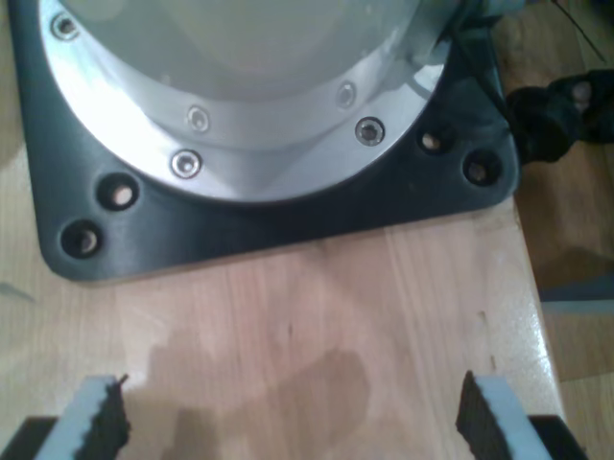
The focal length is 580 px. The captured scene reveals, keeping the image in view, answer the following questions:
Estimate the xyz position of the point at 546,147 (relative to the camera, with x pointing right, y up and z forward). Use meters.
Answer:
(0.074, 0.027, 0.184)

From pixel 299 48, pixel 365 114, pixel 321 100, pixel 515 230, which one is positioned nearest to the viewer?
pixel 299 48

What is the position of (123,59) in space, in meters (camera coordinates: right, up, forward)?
(-0.030, 0.028, 0.096)

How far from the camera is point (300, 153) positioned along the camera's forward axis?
14.6 cm

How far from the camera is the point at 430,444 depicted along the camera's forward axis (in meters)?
0.18

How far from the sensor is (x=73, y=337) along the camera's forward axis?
17.5cm

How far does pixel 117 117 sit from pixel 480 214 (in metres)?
0.11

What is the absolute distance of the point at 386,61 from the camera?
11.3 cm

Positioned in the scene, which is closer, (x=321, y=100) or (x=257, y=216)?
(x=321, y=100)

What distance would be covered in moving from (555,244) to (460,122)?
33.57 inches

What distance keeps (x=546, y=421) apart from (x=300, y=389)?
7.6 centimetres

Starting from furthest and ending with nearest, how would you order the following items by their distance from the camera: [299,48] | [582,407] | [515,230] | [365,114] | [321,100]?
[582,407]
[515,230]
[365,114]
[321,100]
[299,48]

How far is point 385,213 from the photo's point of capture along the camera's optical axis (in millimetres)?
178

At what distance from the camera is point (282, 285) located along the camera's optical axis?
0.18m

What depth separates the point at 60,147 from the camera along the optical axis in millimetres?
175

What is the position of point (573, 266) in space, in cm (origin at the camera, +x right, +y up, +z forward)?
(42.9, -5.3, 95.6)

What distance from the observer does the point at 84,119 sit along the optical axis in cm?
16.4

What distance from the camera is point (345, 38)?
0.09m

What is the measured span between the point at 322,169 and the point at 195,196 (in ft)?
0.12

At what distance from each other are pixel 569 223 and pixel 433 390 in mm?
873

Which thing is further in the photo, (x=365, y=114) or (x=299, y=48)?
(x=365, y=114)

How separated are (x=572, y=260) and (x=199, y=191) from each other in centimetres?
91.6

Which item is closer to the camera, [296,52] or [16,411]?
[296,52]
